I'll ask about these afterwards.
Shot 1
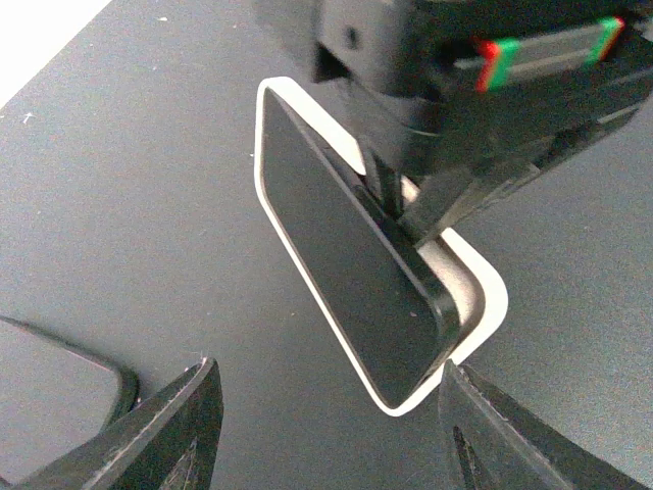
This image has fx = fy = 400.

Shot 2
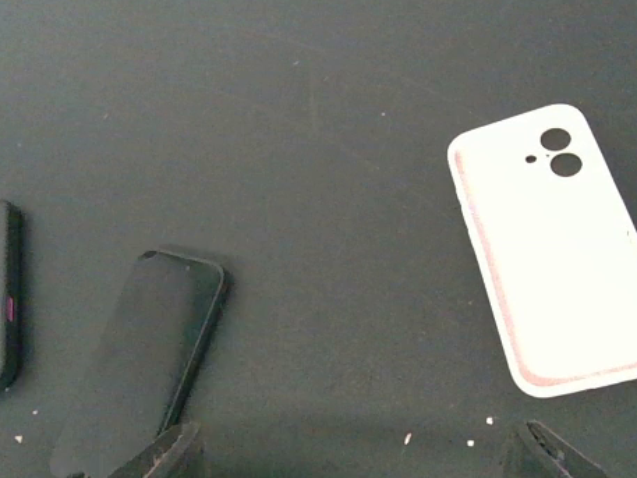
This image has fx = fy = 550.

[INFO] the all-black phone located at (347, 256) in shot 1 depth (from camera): 15.7 centimetres
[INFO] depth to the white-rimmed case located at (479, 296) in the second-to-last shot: 12.9 centimetres
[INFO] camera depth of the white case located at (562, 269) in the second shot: 27.0 centimetres
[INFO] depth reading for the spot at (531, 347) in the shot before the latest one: 15.6 centimetres
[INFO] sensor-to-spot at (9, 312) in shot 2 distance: 37.7 centimetres
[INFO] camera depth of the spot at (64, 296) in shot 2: 37.7 centimetres
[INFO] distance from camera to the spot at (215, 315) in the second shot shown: 32.7 centimetres
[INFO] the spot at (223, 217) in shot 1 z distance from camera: 24.9 centimetres
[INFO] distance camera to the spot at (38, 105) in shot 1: 42.4 centimetres
